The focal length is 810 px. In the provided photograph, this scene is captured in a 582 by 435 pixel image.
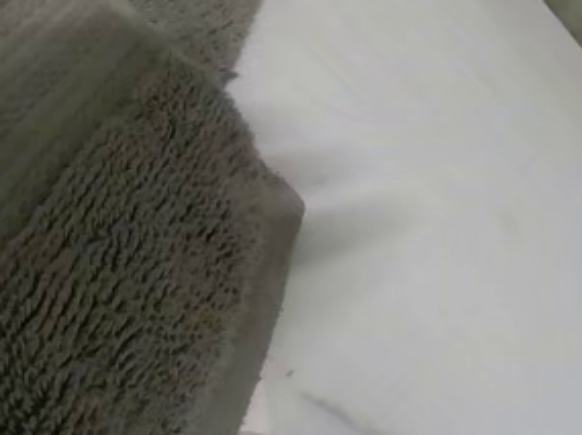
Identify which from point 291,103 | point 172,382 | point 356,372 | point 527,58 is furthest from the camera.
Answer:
point 527,58

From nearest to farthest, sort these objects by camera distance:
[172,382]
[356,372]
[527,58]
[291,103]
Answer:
[172,382]
[356,372]
[291,103]
[527,58]

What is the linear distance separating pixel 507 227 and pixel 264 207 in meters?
0.144

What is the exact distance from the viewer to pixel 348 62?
0.337 m

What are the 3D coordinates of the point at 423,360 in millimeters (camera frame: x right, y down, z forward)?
(40, 43, 250)

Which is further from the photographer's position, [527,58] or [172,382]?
[527,58]

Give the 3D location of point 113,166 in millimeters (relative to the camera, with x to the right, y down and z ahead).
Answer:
(-45, -13, 200)

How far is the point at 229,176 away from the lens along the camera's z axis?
0.233m

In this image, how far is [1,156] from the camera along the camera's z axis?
17.5 cm

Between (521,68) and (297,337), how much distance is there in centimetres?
33.7

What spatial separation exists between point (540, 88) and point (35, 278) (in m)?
0.405

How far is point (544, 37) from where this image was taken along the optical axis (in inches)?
23.24

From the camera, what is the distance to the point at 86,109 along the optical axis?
0.669ft

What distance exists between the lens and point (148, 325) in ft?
0.588

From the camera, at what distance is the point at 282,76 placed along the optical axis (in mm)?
293

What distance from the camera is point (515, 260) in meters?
0.330

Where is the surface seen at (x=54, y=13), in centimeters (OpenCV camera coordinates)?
(-6.5, -5.6, 21.5)

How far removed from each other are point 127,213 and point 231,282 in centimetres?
3.3

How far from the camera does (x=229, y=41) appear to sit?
0.281 m

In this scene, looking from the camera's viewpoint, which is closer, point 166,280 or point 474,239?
point 166,280

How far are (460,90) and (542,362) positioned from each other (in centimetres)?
15.6

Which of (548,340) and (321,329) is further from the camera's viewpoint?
(548,340)

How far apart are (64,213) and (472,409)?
0.142 metres
